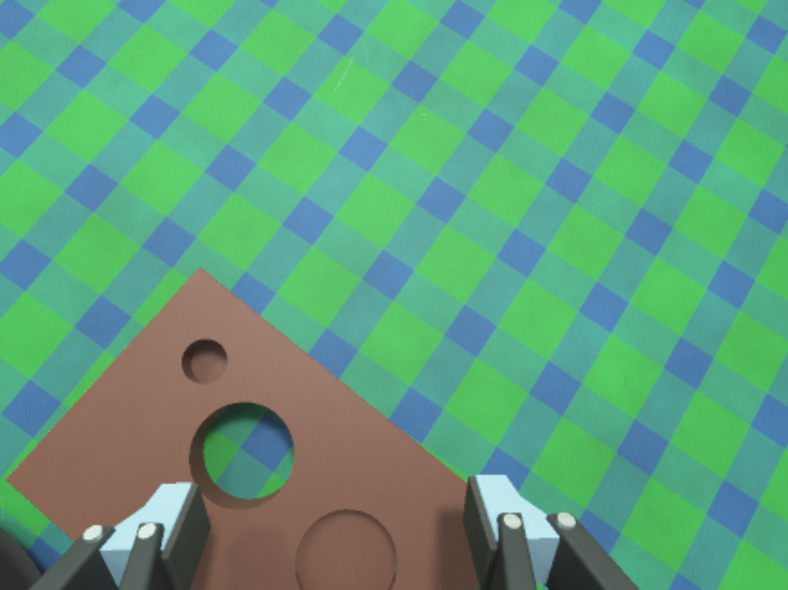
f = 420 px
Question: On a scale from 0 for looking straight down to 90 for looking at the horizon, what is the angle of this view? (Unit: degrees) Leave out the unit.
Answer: 15

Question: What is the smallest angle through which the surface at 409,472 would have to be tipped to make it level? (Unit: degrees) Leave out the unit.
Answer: 0

